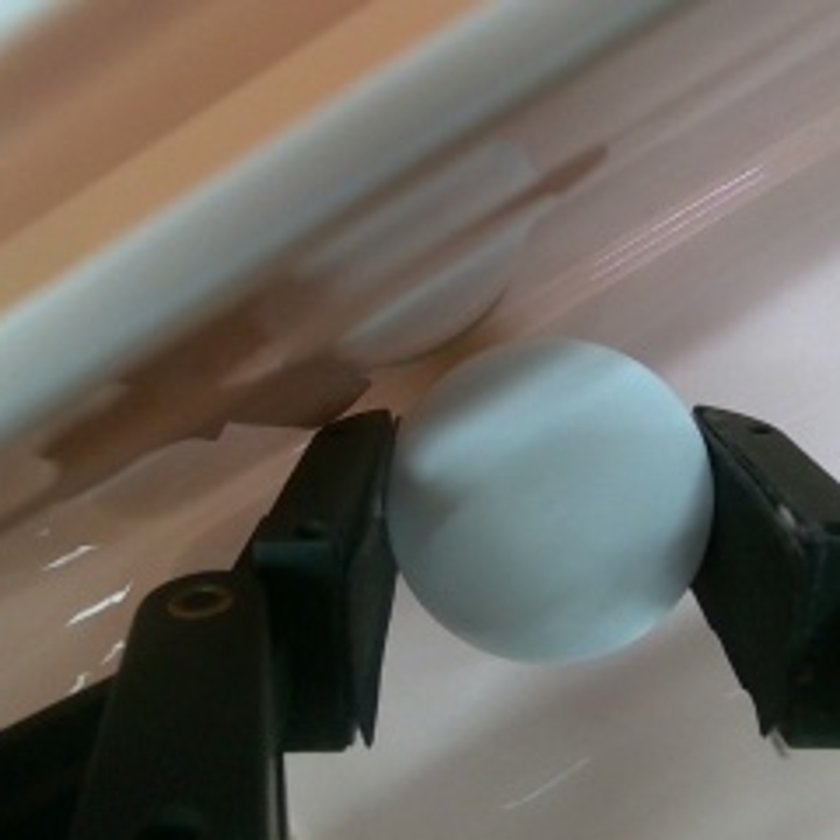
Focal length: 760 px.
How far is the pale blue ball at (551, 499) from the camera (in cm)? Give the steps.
True span ≈ 3.7 cm
Endpoints: (551, 344), (551, 659)
Span in pixels = 659 − 344 = 315 px
Distance = focal length × true span / span in pixels = 760 × 3.7 / 315 = 8.9 cm
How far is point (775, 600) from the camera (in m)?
0.07
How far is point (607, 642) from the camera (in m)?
0.09
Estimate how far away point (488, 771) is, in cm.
15.1
